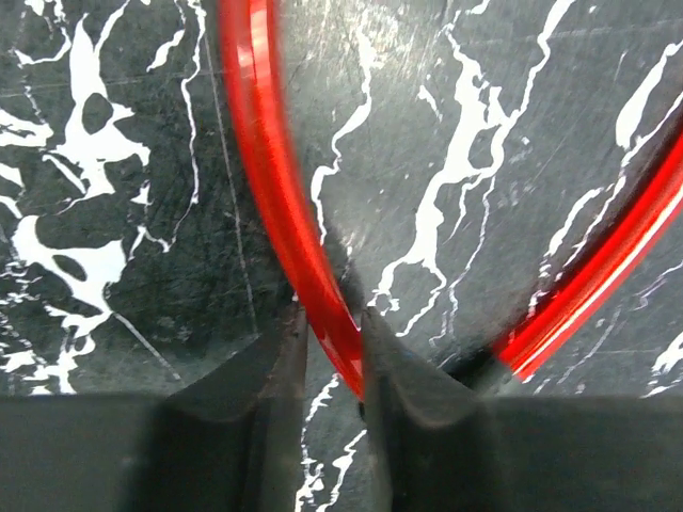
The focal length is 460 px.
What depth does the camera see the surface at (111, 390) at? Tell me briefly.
Relative to the camera, the surface at (111, 390) sits at a depth of 14.5 centimetres.
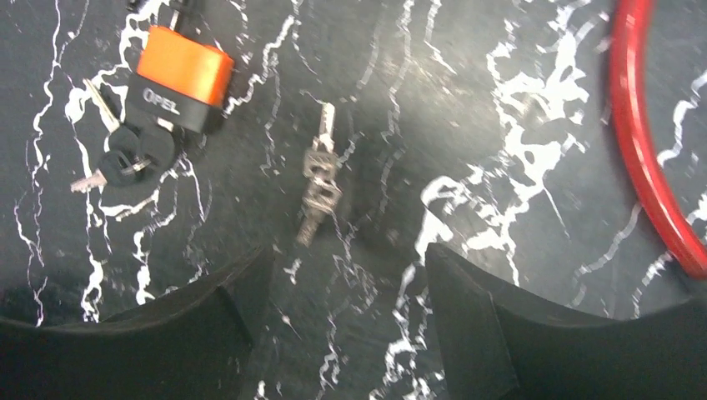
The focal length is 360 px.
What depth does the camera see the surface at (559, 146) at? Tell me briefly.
Relative to the camera, the surface at (559, 146) sits at a depth of 18.5 centimetres.
